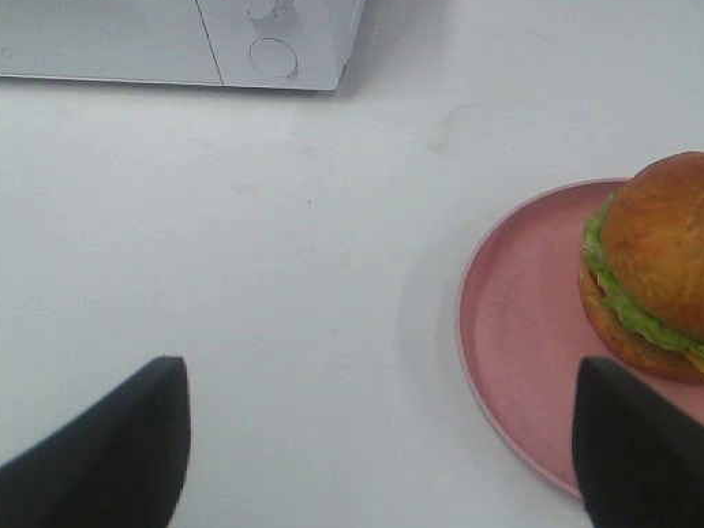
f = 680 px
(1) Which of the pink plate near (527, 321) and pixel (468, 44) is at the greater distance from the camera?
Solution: pixel (468, 44)
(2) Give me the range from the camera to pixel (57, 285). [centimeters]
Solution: 45.0cm
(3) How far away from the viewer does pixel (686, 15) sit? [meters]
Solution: 0.558m
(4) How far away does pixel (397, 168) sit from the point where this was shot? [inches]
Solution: 19.0in
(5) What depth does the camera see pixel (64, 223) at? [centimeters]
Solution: 48.3cm
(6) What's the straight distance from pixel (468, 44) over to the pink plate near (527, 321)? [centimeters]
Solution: 27.7cm
